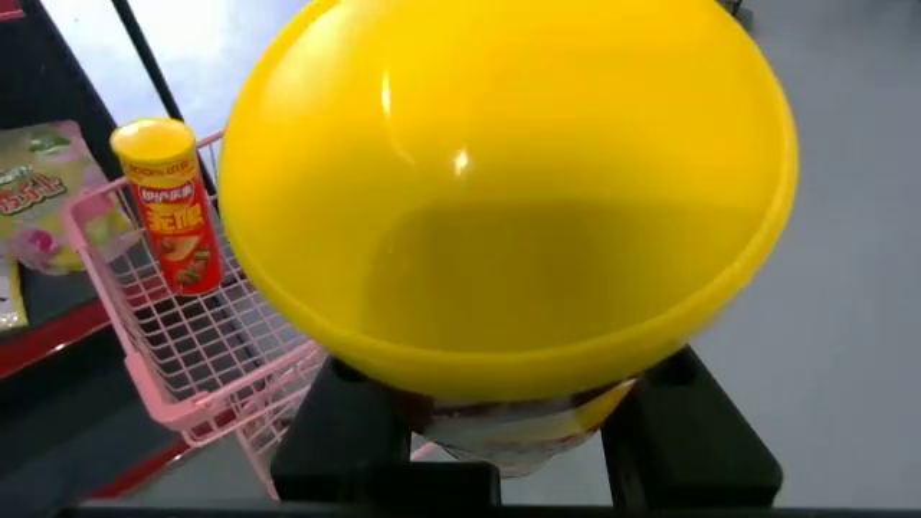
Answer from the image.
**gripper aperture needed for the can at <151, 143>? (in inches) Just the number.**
2.7

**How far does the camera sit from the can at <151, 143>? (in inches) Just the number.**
17.5

